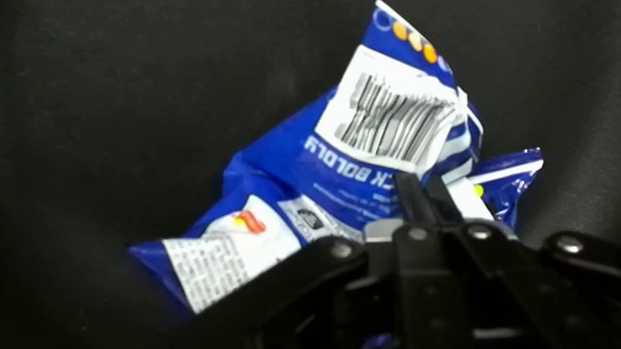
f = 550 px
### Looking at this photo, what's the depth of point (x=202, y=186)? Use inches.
7.8

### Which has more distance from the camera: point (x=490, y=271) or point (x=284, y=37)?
point (x=284, y=37)

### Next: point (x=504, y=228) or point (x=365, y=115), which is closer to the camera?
point (x=504, y=228)

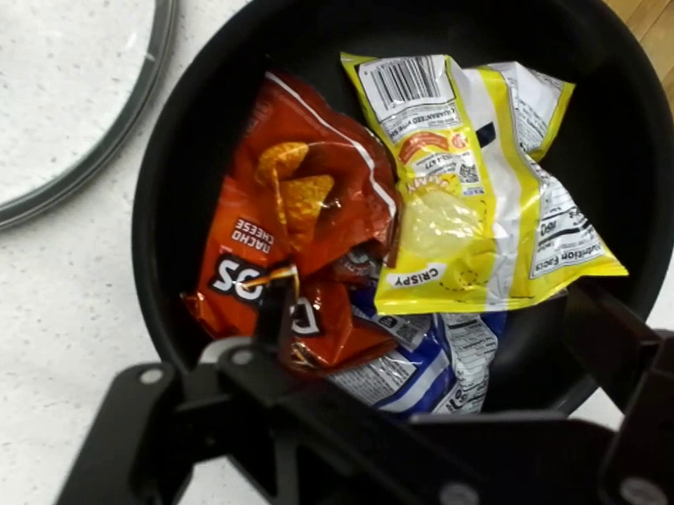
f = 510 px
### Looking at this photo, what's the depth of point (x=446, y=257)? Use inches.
8.7

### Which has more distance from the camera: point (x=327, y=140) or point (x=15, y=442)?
point (x=15, y=442)

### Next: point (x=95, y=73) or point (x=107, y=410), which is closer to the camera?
point (x=107, y=410)

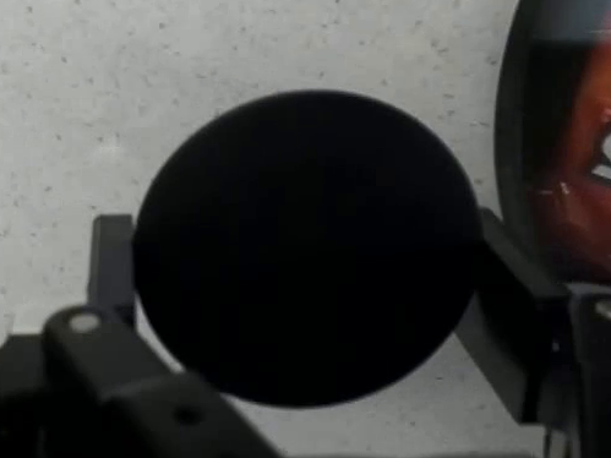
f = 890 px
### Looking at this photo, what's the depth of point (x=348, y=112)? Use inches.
5.9

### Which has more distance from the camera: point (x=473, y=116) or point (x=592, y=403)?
point (x=473, y=116)

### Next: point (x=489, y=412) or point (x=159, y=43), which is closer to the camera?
point (x=159, y=43)

